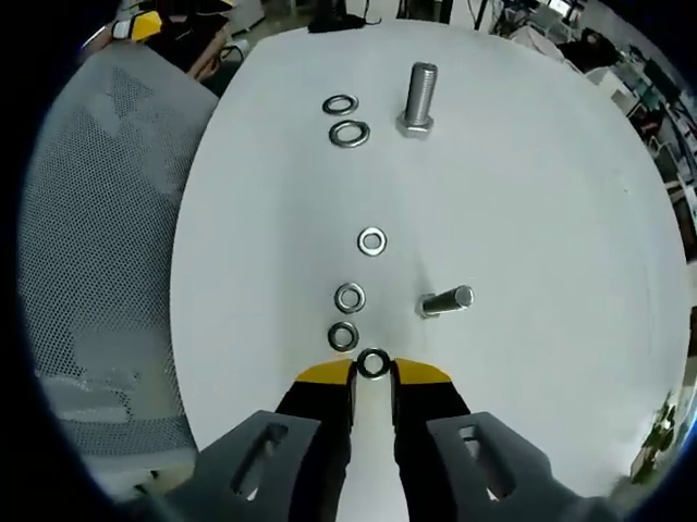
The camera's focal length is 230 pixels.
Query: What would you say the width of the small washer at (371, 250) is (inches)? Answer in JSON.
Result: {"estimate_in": 0.7}
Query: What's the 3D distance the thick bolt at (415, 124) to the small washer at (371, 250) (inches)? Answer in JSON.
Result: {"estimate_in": 4.6}
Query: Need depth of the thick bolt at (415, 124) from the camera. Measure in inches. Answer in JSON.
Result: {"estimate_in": 6.6}
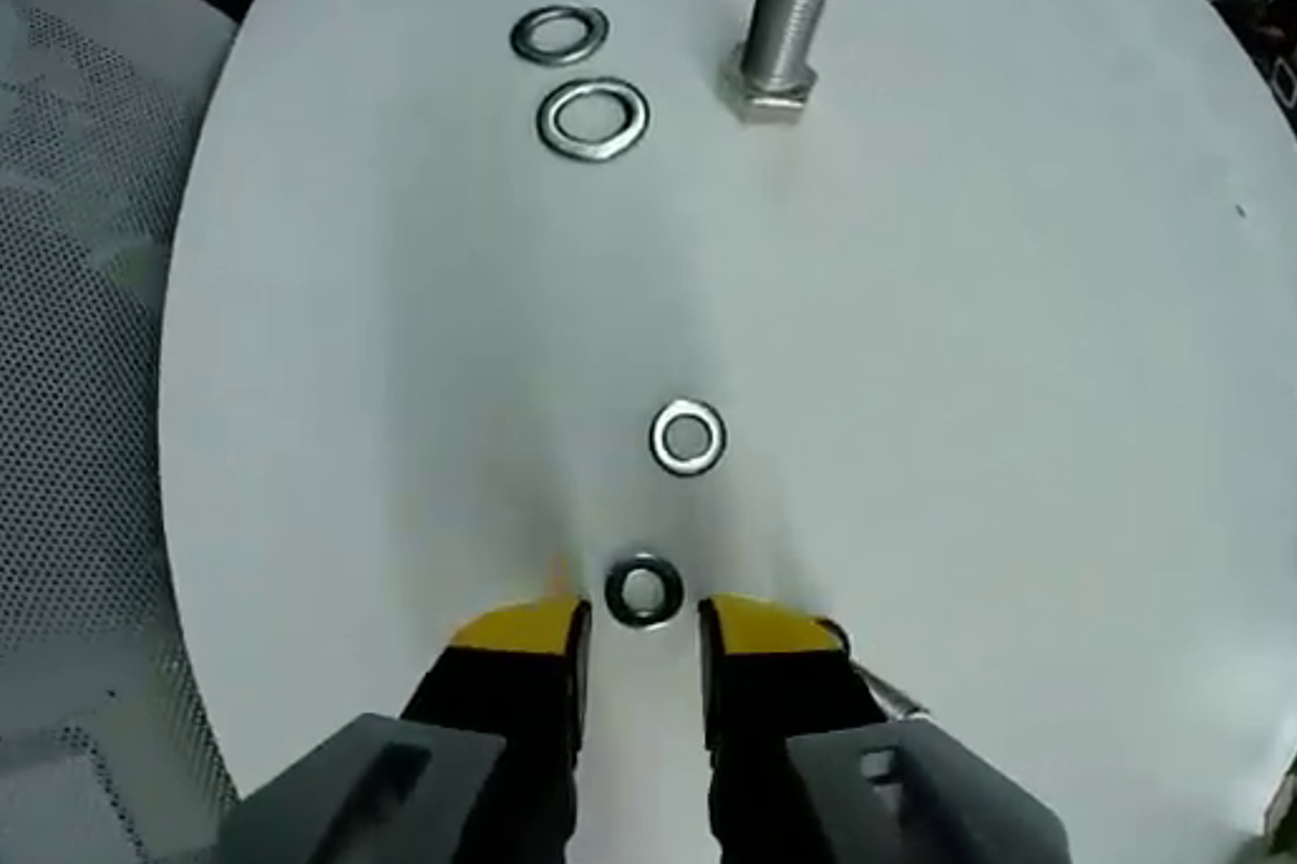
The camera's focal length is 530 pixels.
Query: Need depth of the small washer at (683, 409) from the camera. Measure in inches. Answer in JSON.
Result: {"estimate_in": 5.3}
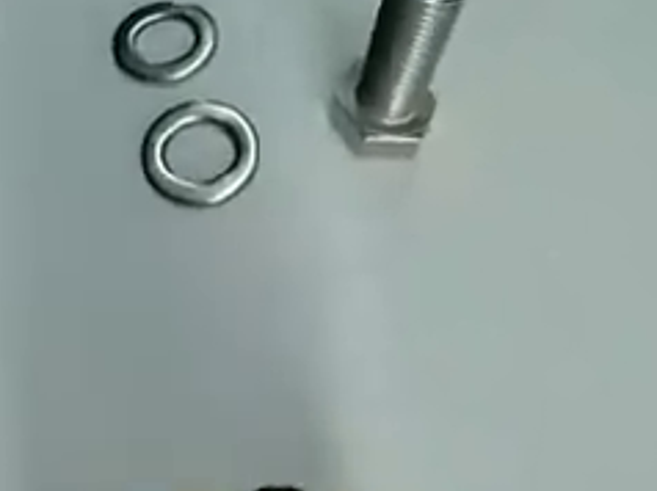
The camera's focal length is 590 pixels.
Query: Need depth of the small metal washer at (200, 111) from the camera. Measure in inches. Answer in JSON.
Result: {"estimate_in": 7.2}
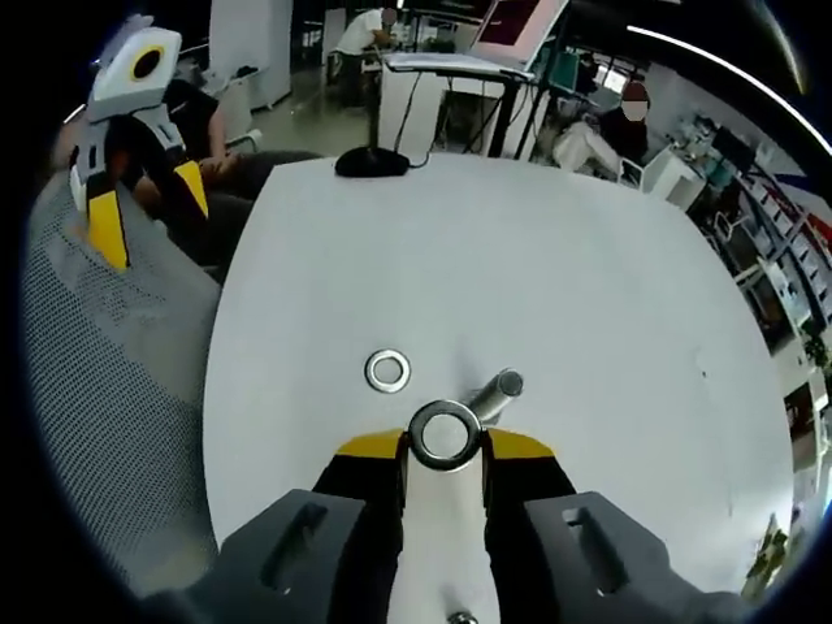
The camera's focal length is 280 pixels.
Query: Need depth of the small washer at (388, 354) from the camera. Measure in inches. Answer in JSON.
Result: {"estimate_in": 8.7}
